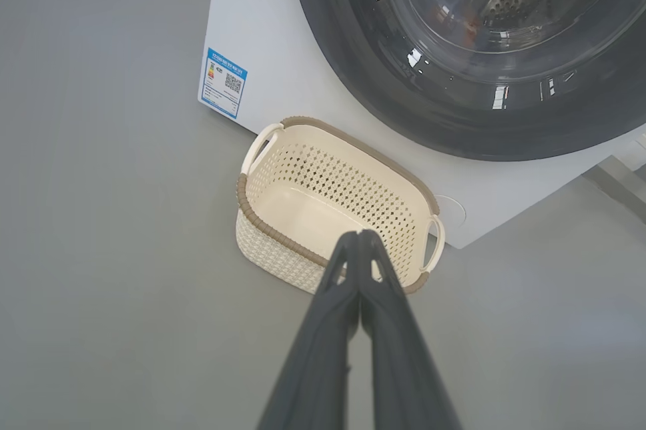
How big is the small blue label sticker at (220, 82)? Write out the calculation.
Real size ≈ 6.6 cm
Endpoints: (203, 78), (243, 88)
Size in pixels = √((243 - 203)² + (88 - 78)²) = 41 px
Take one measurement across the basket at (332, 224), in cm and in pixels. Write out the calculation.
Real size ≈ 23.3 cm
Endpoints: (298, 287), (374, 150)
Size in pixels = √((374 - 298)² + (287 - 150)²) = 157 px
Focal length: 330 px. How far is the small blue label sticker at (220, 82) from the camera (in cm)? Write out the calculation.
Distance from the camera = focal length · real size / size in pixels = 330 · 6.6 / 41 = 53.1 cm
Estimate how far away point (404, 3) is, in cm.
37.5
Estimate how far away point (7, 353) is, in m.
0.29
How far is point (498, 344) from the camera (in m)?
0.58
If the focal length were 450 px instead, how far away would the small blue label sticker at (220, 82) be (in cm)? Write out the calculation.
Distance from the camera = focal length · real size / size in pixels = 450 · 6.6 / 41 = 72.4 cm
